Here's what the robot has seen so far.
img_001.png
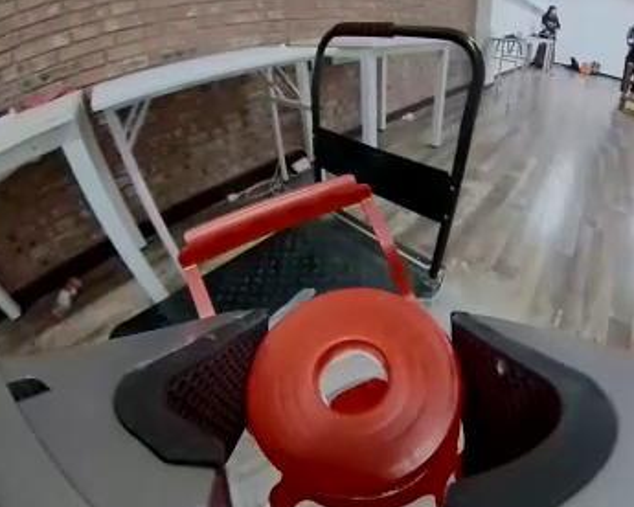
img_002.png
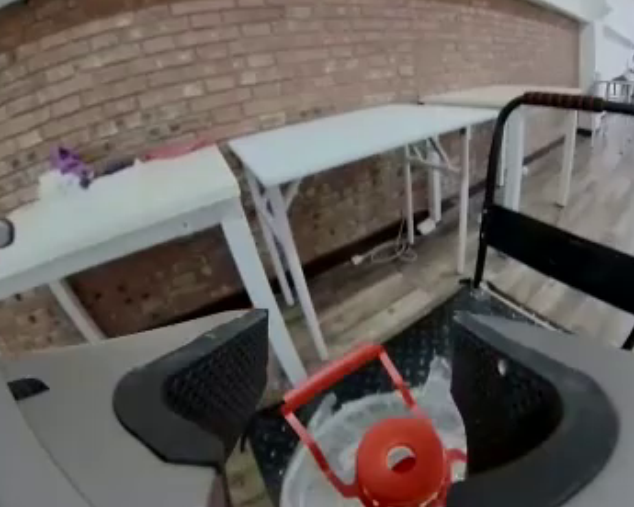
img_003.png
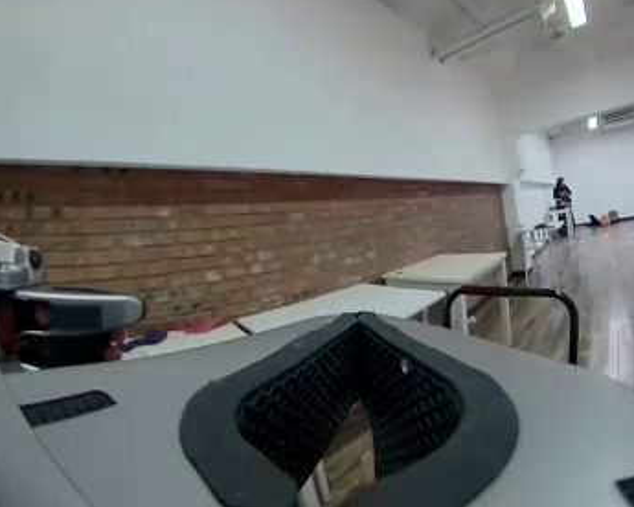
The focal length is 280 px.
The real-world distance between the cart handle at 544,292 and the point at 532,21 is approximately 256.1 cm.
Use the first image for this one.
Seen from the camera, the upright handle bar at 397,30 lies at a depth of 46.3 cm.
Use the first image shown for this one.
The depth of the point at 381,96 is 178.8 cm.
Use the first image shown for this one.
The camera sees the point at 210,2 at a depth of 88.4 cm.
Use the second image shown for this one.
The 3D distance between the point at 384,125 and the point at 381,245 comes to 86.5 cm.
